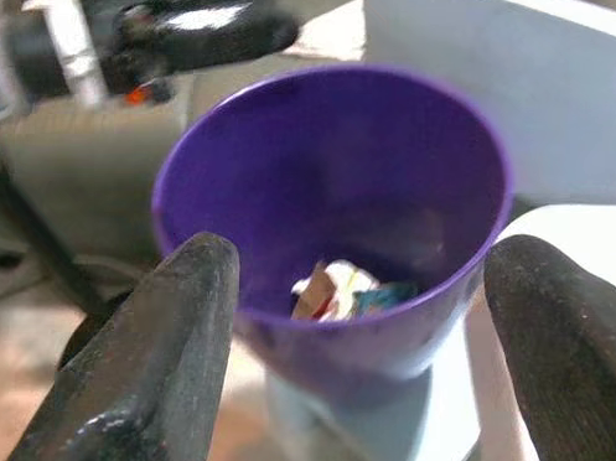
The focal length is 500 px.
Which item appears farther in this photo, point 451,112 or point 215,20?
point 451,112

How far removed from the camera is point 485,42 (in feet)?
1.492

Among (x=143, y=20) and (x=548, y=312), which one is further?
(x=143, y=20)

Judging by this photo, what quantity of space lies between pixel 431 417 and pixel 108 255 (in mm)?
661

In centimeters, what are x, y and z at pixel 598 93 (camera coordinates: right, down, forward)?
(24.1, -11.4, 40.1)

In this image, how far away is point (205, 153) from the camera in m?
0.468

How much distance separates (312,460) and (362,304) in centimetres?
42.1

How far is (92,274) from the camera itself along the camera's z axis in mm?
1009

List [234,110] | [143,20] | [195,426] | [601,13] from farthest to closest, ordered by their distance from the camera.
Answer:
[234,110]
[601,13]
[143,20]
[195,426]

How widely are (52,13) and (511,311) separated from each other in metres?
0.228

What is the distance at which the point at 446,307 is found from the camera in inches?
13.36

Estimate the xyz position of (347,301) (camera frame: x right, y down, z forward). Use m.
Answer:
(0.047, 0.085, 0.591)

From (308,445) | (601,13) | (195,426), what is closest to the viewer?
(195,426)

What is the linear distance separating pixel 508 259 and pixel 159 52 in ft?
0.651

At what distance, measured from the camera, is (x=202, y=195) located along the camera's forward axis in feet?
1.564

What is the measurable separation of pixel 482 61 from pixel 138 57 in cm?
34.9

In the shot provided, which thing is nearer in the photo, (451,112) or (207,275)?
(207,275)

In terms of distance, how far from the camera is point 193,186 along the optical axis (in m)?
0.464

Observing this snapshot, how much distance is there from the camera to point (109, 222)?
87.3cm

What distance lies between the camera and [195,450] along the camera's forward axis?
0.234 feet

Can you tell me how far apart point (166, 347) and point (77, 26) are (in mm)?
209

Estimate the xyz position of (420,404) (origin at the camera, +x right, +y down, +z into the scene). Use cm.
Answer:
(13.2, 20.4, 57.9)

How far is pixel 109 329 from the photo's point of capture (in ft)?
0.222
